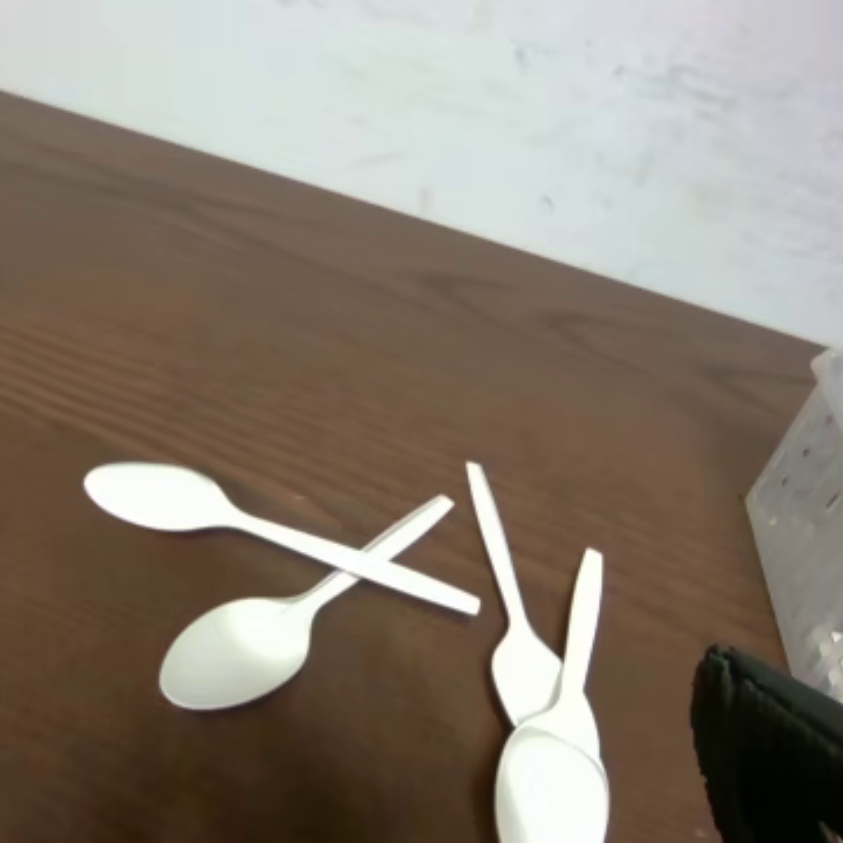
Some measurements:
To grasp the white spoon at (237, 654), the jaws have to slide left.
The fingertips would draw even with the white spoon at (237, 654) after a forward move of 126 mm.
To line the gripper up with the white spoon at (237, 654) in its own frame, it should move 30 mm left and 111 mm down.
